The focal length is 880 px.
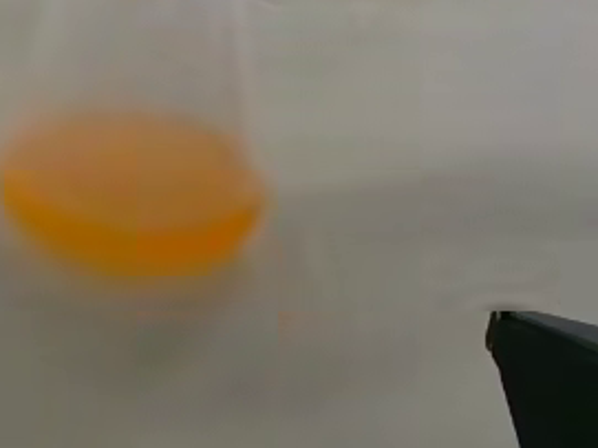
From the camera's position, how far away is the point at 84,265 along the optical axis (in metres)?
0.232

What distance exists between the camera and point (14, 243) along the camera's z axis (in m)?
0.232

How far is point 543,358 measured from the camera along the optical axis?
93 millimetres

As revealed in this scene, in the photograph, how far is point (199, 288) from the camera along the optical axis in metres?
0.233

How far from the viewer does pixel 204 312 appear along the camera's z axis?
0.741ft

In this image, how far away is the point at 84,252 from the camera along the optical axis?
0.237 metres
